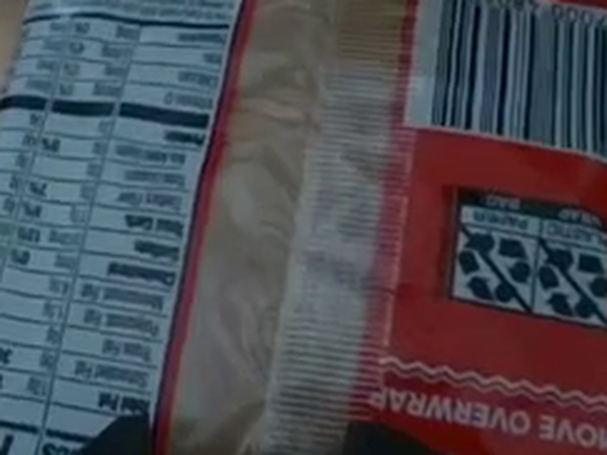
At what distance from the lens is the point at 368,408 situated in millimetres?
103

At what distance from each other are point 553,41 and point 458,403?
5.6 cm

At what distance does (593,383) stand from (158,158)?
65 millimetres

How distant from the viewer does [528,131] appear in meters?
0.120

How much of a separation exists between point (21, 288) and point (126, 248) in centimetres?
1.5

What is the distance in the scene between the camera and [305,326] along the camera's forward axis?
10.7 cm

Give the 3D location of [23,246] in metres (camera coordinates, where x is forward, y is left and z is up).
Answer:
(0.109, 0.039, -0.002)

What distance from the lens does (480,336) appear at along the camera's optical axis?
107 mm

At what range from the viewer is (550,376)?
106 millimetres

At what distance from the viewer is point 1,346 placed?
10.3cm

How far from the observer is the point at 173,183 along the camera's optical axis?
115mm

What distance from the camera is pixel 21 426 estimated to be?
0.323ft

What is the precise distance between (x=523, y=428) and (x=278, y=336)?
1.28 inches

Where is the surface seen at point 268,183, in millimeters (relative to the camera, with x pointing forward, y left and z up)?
(116, 5, 6)

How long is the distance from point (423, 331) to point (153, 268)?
3.7 cm

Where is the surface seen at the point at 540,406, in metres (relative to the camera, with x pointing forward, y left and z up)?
(0.104, -0.029, -0.023)

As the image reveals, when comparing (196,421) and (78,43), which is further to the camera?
(78,43)

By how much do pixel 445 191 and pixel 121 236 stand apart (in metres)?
0.045

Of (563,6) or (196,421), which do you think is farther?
(563,6)

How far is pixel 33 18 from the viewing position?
12.6 centimetres
